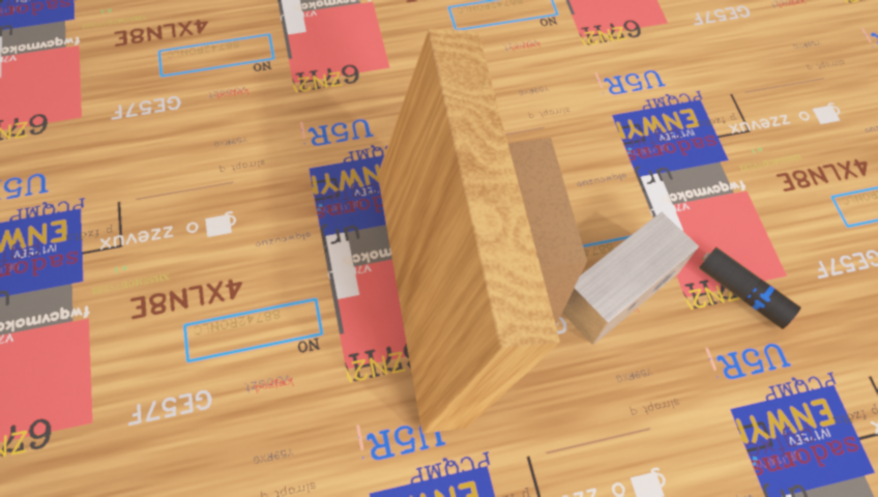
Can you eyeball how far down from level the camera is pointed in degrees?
64°

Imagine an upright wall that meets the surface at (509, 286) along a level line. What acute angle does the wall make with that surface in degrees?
77°

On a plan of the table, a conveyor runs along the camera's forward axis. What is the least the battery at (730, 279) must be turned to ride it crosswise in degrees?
42°

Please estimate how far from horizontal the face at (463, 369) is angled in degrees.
77°

